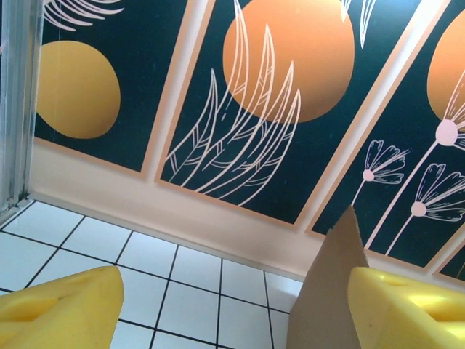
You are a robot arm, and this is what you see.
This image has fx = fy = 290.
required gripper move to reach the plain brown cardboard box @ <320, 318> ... 118 mm to the right, 268 mm down and 190 mm forward
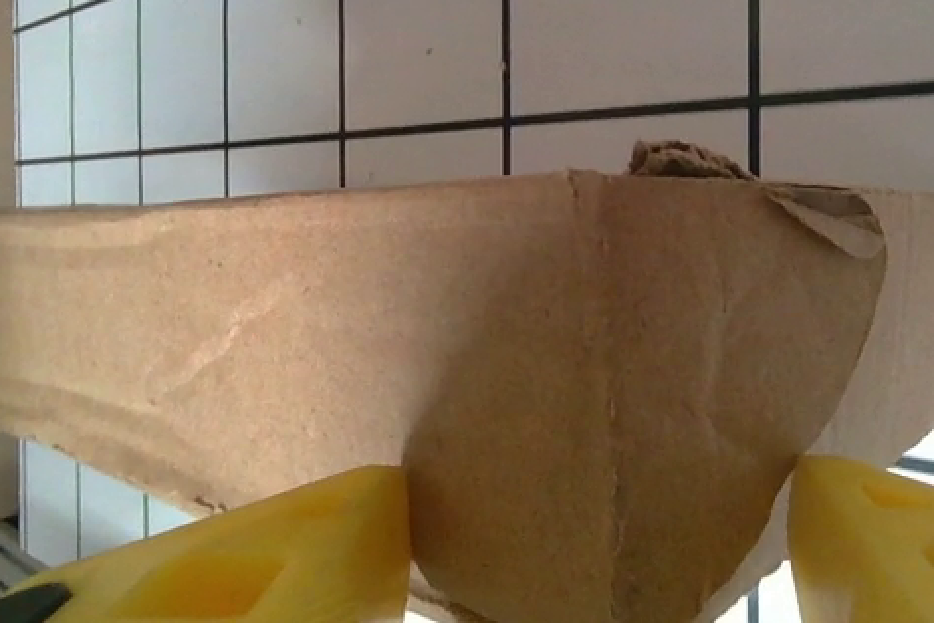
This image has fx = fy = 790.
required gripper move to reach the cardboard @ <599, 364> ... 1 mm to the left, 27 mm up and 9 mm back
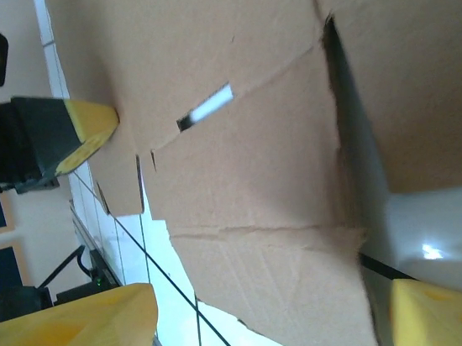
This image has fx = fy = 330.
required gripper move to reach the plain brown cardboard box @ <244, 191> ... 10 mm to the left, 4 mm up and 54 mm forward
